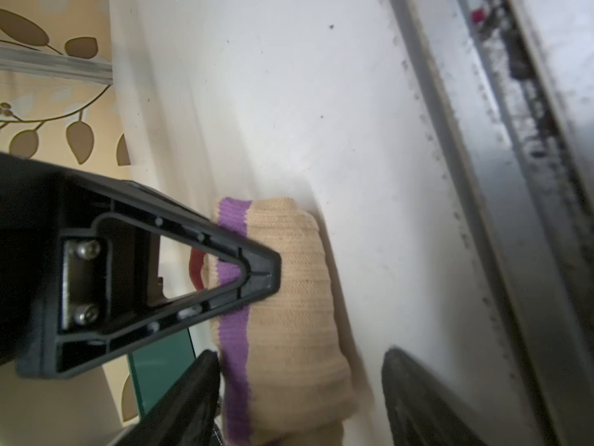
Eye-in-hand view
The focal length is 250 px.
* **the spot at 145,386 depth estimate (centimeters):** 35.5
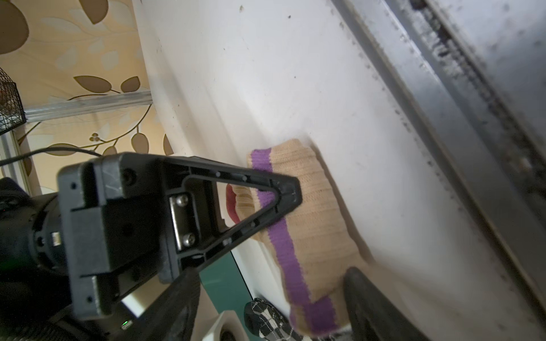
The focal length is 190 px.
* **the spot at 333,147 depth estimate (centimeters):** 11.1
